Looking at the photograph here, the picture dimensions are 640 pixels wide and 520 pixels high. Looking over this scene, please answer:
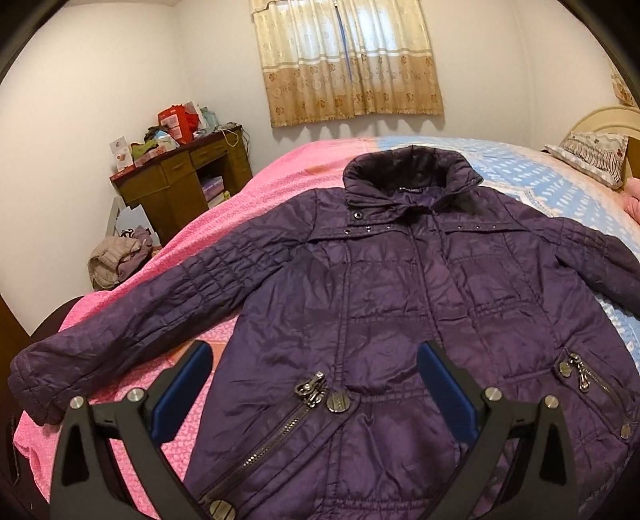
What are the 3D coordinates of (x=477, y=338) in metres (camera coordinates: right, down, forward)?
(0.131, 0.051, 0.160)

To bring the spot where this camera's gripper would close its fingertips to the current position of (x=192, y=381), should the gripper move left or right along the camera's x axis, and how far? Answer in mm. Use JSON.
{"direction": "left", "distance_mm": 50}

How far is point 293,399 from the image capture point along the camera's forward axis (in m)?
0.150

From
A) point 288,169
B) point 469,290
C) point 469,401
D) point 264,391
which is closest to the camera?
point 469,401

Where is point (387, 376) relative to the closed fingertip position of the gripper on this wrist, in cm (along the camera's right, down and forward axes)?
(5.1, 3.6, 2.4)

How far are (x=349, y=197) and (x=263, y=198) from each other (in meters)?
0.217

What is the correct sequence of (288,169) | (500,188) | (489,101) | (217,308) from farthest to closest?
1. (489,101)
2. (288,169)
3. (500,188)
4. (217,308)

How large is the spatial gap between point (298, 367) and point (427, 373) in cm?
10.3

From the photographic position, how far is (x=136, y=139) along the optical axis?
1.334 m

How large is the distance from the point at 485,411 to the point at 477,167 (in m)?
0.703

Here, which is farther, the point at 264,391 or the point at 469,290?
the point at 469,290

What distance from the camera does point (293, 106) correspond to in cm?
168.5

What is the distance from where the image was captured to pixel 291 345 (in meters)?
0.192

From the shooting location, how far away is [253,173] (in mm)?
2171

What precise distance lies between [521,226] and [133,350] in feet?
1.707

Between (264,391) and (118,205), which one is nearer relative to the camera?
(264,391)

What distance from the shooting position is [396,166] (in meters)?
0.395

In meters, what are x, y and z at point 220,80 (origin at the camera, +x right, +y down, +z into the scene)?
(-0.863, -1.794, 1.622)

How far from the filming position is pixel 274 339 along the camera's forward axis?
0.652 ft

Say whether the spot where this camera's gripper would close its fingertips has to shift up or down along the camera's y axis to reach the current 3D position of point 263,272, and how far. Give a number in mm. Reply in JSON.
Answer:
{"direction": "up", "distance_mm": 37}

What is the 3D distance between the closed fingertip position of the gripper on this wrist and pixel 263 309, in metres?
0.110

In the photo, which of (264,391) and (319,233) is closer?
(264,391)

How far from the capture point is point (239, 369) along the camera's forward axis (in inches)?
7.02

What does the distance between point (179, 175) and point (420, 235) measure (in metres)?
1.500

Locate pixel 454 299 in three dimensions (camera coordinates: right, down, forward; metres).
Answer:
(0.130, 0.023, 0.200)

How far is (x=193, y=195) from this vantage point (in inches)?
55.99

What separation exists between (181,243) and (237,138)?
188.5cm
